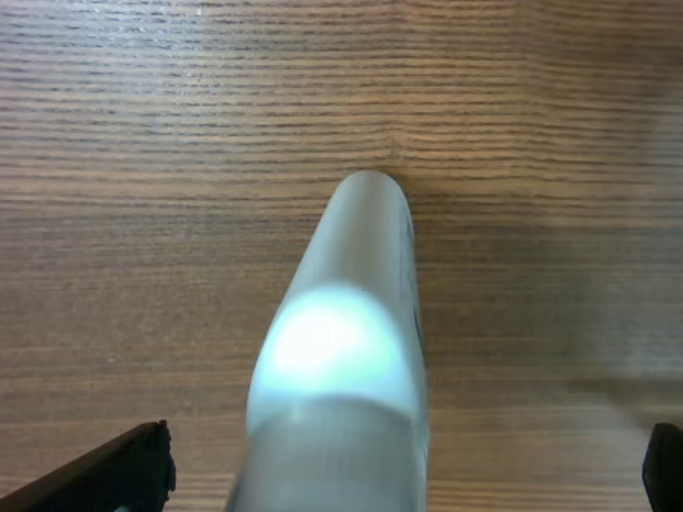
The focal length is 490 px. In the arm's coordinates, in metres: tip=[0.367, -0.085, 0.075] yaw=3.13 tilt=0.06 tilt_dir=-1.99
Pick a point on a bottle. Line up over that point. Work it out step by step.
Bottle: at (330, 490)
Where the gripper would land: (403, 275)
Gap right in the picture ≈ -0.010 m
Gap up in the picture ≈ 0.016 m (as if seen from straight overhead; perspective puts the point's pixel below the landing spot)
Picture right, in the arm's axes = (cos(yaw), sin(yaw)) = (cos(3.13), sin(3.13)) = (-1.000, 0.012)
Picture up, in the arm's axes = (-sin(yaw), cos(yaw)) = (-0.012, -1.000)
Move = gap right × picture right + gap up × picture up = -0.010 × (-1.000, 0.012) + 0.016 × (-0.012, -1.000) = (0.010, -0.016) m
New position = tip + move = (0.367, -0.085) + (0.010, -0.016) = (0.377, -0.101) m
Distance to move = √(0.010² + (-0.016)²) = 0.019 m
Lined up before moving (within 0.02 m)? 0.019 < 0.02, so yes
